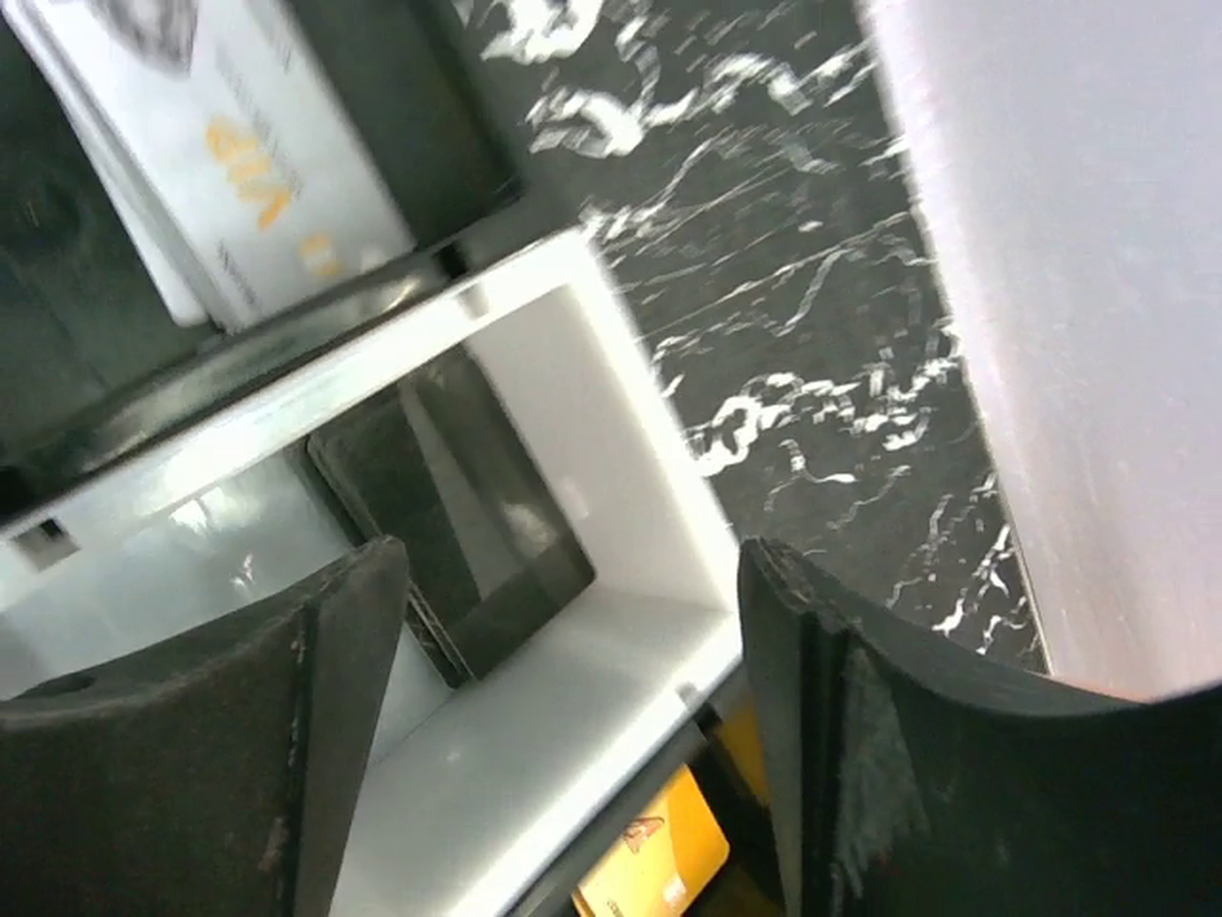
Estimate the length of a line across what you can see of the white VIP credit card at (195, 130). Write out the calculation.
True size ≈ 6.2 cm
Edges: (103, 182), (315, 64)
Size in pixels = √((315 − 103)² + (182 − 64)²) = 243 px
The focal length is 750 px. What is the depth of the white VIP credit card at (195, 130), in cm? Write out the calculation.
Depth = focal length × true size / size in pixels = 750 × 6.2 / 243 = 19.1 cm
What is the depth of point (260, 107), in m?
0.193
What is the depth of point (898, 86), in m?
0.383
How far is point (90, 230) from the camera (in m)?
0.185
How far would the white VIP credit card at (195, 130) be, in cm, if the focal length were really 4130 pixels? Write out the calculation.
Depth = focal length × true size / size in pixels = 4130 × 6.2 / 243 = 105.4 cm
